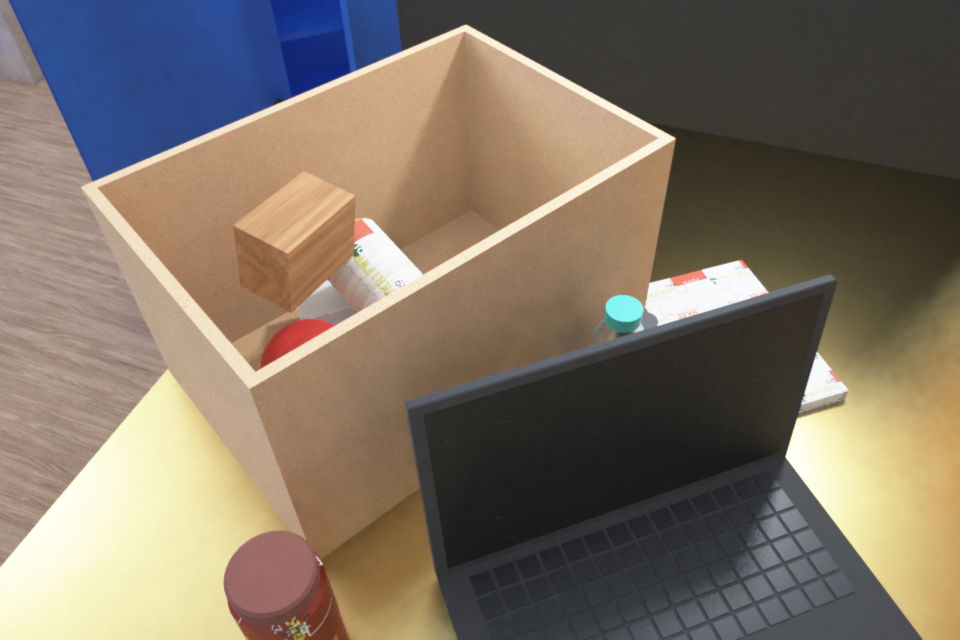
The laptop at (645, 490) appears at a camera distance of 24.7 inches.
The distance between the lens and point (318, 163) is 28.9 inches.
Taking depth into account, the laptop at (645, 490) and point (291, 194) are 14.3 inches apart.
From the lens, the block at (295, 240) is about 23.4 inches away.
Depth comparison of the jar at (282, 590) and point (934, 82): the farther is point (934, 82).
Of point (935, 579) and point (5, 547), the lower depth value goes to point (935, 579).
